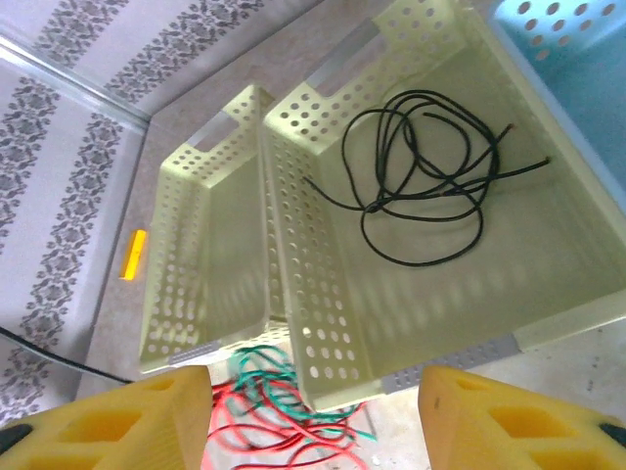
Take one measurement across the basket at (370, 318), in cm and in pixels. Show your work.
Real span ≈ 21.3 cm
Opposite edges: (277, 233), (570, 141)
Apparent span = √((570 - 277)² + (233 - 141)²) = 307 px
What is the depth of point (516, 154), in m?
0.292
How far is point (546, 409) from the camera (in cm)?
6.9
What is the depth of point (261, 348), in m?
0.405
